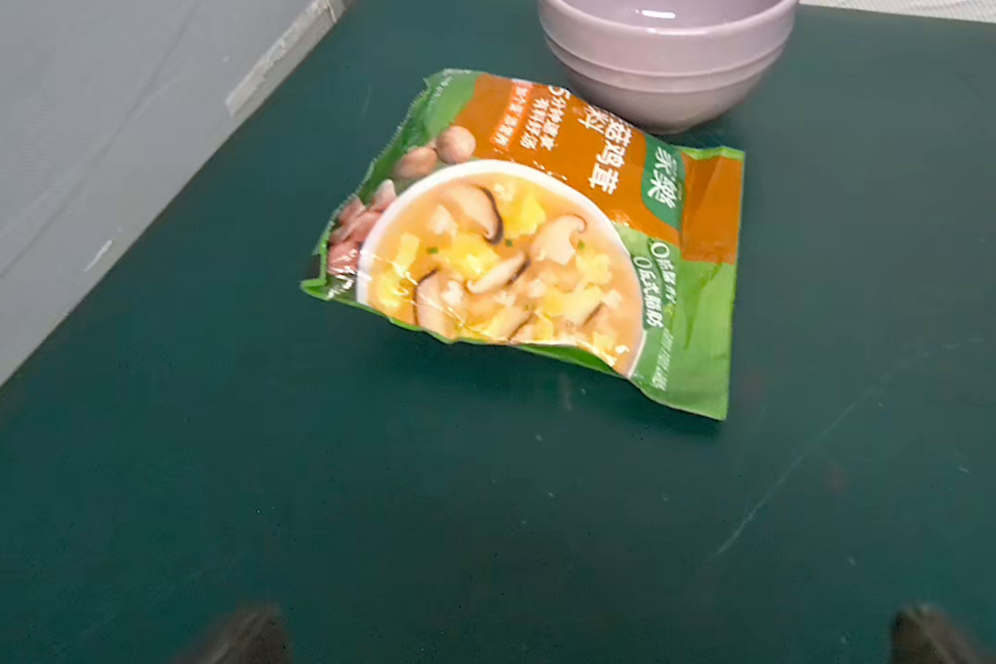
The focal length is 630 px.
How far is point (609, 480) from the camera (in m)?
0.217
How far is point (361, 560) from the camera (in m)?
0.205
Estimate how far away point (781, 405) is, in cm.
23.3
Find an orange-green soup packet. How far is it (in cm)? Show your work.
Location: (535, 229)
Edge pixels: (366, 174), (735, 282)
Apparent size = sqrt((735 - 366)^2 + (282 - 174)^2) = 384 px
True size ≈ 15.7 cm
Depth = focal length * true size / apparent size = 630 * 15.7 / 384 = 25.8 cm
